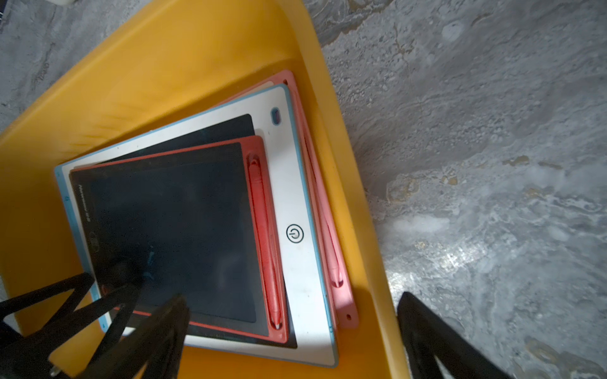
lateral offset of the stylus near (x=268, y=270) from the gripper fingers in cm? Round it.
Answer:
left: 2 cm
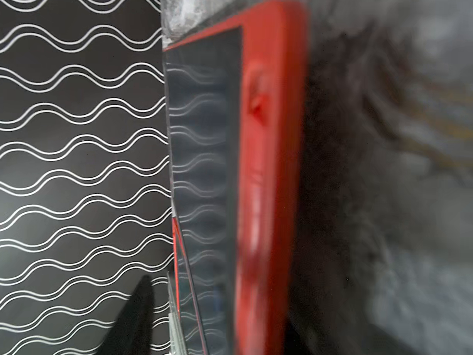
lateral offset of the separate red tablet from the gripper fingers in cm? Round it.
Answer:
right: 1 cm
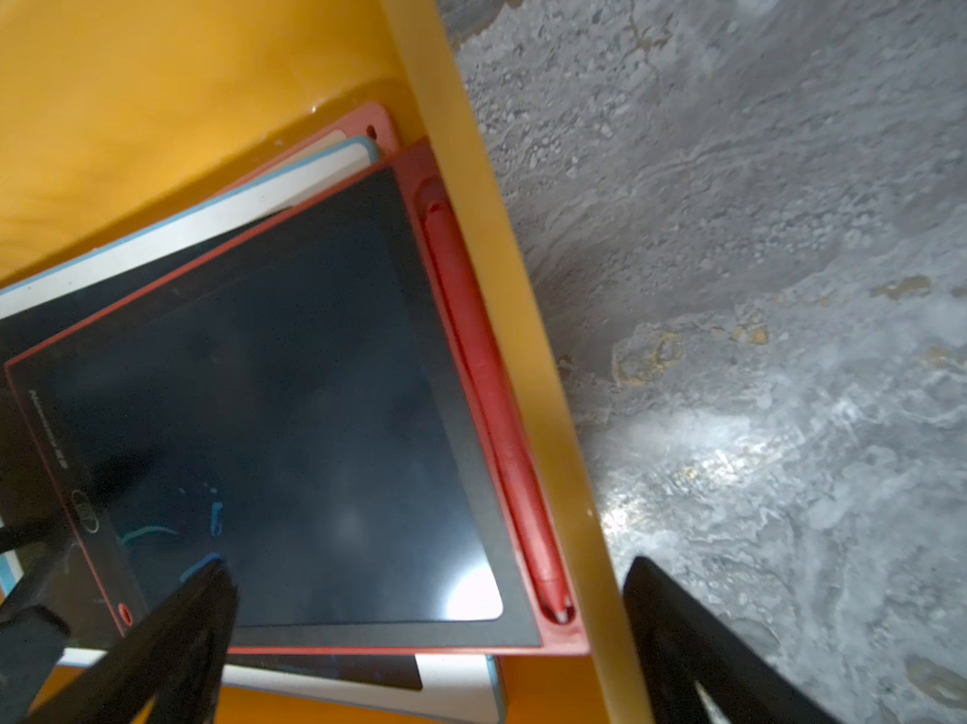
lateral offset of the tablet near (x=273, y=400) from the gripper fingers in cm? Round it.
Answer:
left: 6 cm
